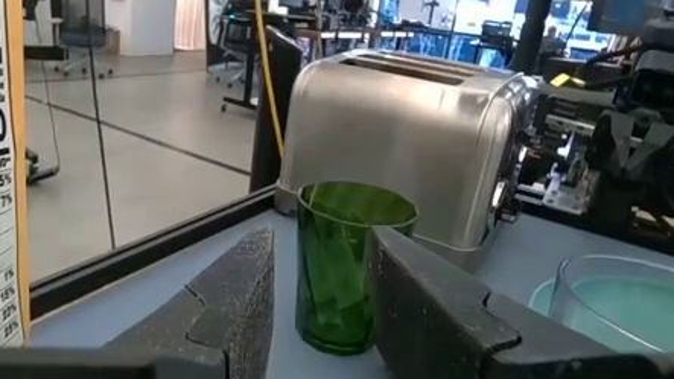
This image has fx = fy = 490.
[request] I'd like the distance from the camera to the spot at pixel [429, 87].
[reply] 20.0in
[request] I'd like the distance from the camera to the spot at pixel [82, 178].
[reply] 110.0in
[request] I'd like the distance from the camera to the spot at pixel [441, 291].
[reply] 3.0in
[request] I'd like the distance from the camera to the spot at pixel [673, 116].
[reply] 20.8in
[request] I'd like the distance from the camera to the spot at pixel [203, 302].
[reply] 2.7in
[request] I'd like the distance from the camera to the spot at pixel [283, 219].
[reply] 23.3in
